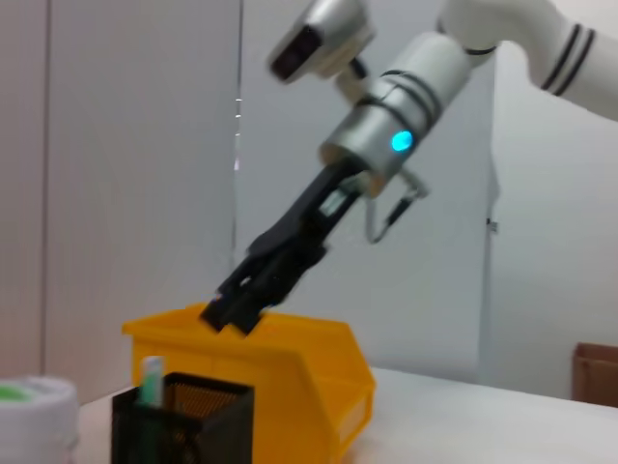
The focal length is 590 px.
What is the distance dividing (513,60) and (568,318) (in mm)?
1148

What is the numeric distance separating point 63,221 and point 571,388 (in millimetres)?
2466

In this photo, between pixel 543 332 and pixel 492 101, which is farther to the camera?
pixel 543 332

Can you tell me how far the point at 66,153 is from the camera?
0.63 meters

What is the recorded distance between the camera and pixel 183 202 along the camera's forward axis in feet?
2.77

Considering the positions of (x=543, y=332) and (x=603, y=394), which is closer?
(x=603, y=394)

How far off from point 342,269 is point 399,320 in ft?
0.39

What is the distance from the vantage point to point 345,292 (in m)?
0.93

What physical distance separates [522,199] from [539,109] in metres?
0.40

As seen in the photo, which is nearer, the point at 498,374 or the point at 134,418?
the point at 134,418

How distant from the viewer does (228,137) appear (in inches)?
37.40

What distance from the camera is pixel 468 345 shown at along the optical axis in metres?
0.87

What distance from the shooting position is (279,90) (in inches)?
37.38

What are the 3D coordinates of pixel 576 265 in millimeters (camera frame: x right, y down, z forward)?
(1176, 131, 2546)

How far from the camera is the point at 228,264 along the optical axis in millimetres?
976

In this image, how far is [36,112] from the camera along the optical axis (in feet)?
1.94

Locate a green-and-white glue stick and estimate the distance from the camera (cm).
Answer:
(153, 379), 40.4 cm

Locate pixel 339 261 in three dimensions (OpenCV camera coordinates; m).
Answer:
(0.058, 0.042, 0.930)
